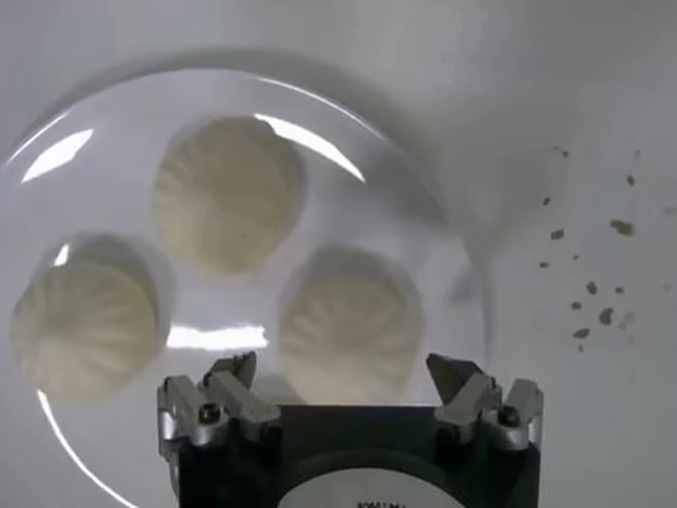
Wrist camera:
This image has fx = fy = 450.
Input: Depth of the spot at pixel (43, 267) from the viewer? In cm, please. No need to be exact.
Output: That's 26 cm.
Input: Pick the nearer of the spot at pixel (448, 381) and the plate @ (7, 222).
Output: Pretty sure it's the spot at pixel (448, 381).
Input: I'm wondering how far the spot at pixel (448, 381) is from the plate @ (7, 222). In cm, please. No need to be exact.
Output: About 26 cm, straight-line.
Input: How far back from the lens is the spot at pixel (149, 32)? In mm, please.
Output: 275 mm, roughly.
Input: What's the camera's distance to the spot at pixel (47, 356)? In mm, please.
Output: 227 mm.
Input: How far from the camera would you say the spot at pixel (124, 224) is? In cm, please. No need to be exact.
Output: Close to 27 cm.
